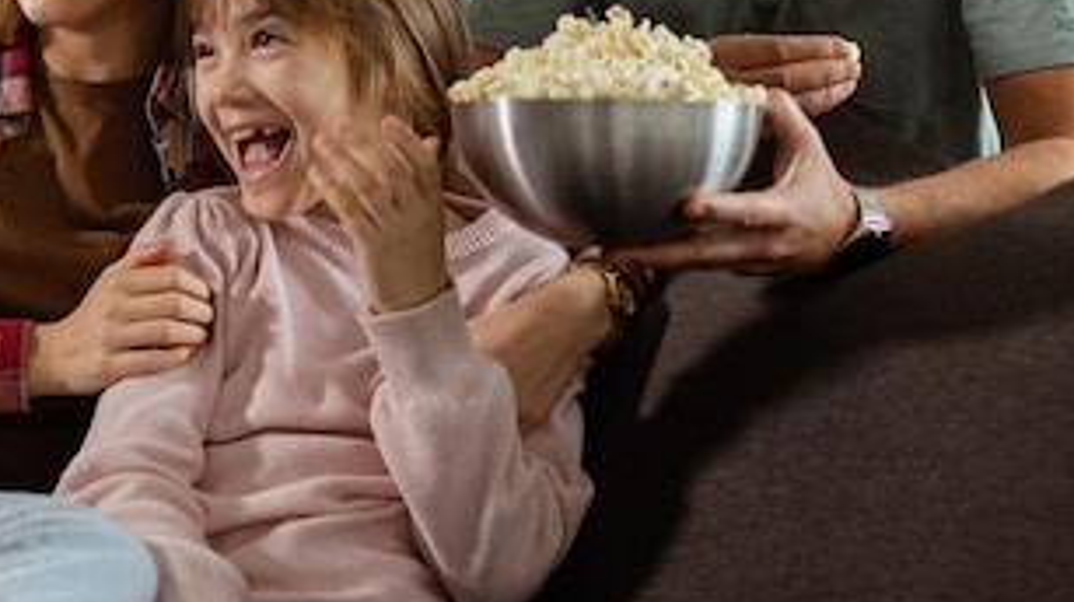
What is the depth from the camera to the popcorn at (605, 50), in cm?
174.2
